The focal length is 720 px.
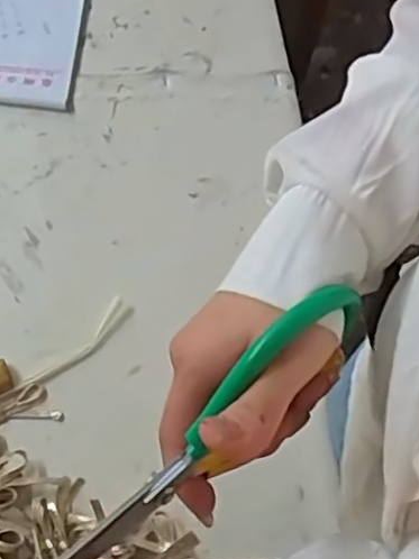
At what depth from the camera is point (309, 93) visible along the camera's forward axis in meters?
1.654

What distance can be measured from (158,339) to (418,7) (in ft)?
1.106

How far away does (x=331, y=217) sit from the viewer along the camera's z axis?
1.080 ft

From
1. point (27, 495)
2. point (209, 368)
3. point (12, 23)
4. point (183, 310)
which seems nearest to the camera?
point (209, 368)

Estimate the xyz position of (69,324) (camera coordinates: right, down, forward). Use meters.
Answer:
(-0.121, 0.039, 0.608)

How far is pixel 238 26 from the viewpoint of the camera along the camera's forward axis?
743mm

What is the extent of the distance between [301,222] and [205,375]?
0.079 meters

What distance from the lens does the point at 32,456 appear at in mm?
560

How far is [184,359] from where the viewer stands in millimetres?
322

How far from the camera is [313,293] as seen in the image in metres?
0.310

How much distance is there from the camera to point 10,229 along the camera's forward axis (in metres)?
0.635

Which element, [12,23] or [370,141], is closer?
[370,141]

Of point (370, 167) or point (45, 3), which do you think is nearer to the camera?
point (370, 167)

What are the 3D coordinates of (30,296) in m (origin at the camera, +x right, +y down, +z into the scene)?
(-0.156, 0.015, 0.615)

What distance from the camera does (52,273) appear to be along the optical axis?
2.055ft

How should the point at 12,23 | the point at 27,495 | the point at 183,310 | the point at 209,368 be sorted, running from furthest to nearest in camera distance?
the point at 12,23
the point at 183,310
the point at 27,495
the point at 209,368

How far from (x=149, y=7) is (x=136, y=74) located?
0.086m

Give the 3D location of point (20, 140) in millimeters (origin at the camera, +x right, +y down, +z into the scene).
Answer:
(-179, -131, 671)

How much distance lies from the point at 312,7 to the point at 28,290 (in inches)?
45.42

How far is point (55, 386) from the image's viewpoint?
587 mm

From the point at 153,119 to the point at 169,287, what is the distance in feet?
0.562

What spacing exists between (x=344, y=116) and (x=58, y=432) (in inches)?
13.70

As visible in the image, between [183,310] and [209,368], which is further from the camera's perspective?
[183,310]
